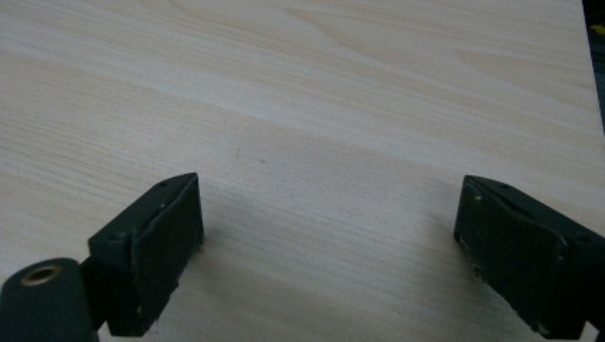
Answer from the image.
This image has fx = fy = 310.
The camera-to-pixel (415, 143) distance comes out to 12.4 centimeters.
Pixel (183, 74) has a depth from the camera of 14.0 centimeters.
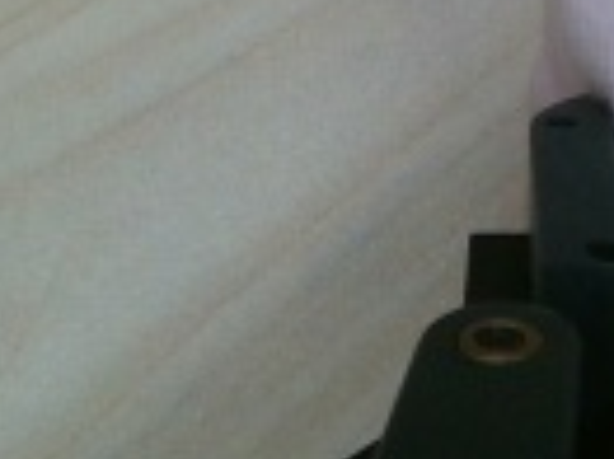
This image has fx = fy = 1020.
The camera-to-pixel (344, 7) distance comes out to 13.7 centimeters.
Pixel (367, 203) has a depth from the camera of 12.9 centimeters.
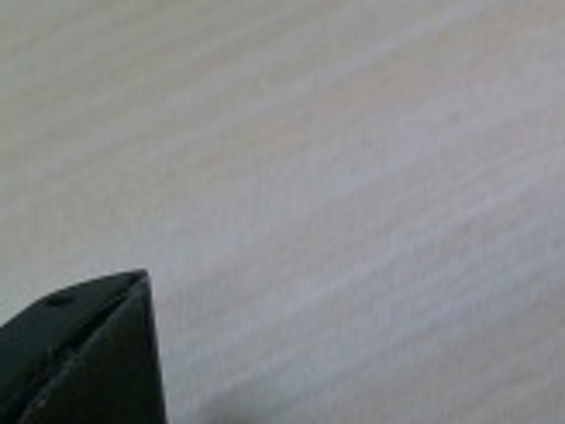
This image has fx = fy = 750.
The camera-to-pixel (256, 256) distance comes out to 11.9 centimeters.
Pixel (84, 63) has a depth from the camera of 14.7 centimeters.
